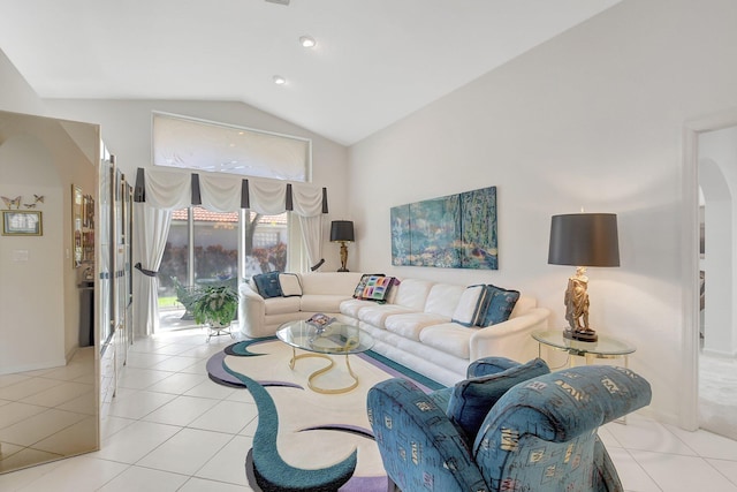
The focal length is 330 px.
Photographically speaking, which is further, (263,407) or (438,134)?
(438,134)

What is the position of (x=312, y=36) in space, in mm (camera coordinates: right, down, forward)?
(-567, -2129, 3350)

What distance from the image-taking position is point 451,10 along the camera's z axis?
9.08 ft

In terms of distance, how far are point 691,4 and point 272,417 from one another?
3.99 metres

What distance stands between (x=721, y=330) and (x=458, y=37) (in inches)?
166

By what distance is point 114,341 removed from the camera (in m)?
2.79

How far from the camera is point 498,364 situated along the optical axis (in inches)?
63.4

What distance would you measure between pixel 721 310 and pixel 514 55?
359cm

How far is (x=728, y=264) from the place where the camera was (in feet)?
11.8

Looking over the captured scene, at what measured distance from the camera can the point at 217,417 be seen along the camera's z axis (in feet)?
7.91

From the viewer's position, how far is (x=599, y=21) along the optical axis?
2598 millimetres

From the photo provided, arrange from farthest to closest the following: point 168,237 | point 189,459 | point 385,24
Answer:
point 168,237 > point 385,24 > point 189,459

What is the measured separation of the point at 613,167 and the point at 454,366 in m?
2.03

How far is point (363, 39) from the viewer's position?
329cm

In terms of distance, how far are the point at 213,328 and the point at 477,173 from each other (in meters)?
3.98

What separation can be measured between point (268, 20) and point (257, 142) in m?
2.49

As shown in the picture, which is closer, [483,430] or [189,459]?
[483,430]

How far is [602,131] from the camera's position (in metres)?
2.63

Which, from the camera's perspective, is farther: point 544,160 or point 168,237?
point 168,237

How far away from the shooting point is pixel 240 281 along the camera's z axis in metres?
5.29

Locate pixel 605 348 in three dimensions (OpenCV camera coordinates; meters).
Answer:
(1.61, 0.70, 2.25)

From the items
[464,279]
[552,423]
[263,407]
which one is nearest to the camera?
[552,423]

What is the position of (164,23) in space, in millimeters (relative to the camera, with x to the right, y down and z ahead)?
(-1922, -2089, 3100)
